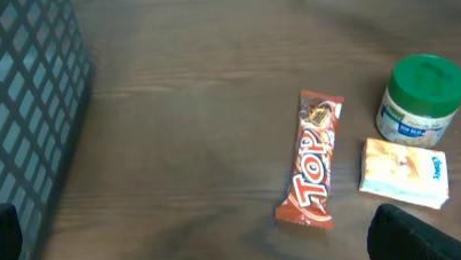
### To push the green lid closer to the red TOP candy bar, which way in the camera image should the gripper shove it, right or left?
left

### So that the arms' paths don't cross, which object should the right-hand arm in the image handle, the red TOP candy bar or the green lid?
the green lid

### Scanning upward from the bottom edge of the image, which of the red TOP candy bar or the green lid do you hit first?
the red TOP candy bar

